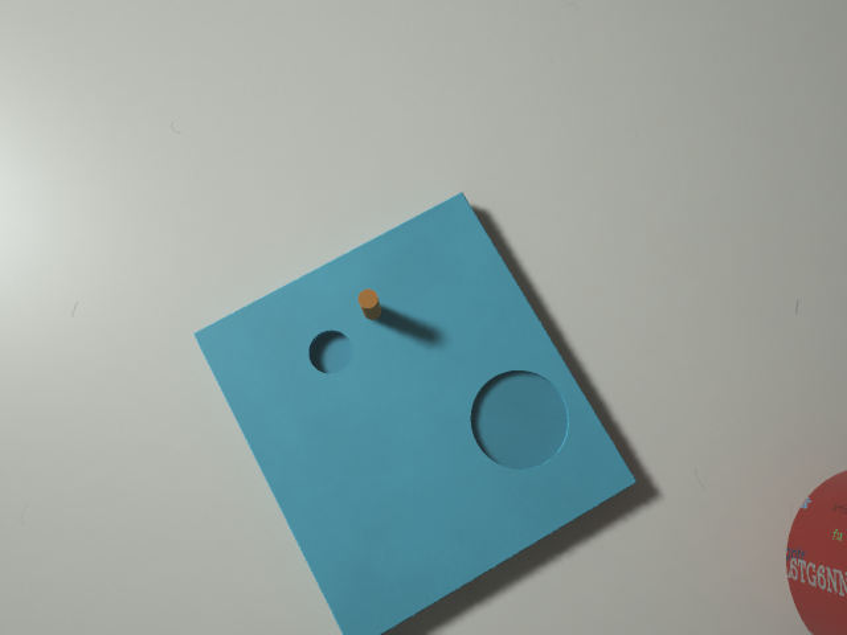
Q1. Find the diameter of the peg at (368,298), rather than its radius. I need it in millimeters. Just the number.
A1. 8

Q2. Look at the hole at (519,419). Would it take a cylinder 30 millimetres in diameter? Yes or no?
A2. Yes

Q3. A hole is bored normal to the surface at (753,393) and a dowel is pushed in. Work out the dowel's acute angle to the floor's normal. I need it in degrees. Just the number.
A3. 0

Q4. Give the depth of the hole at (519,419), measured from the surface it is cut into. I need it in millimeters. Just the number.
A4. 3

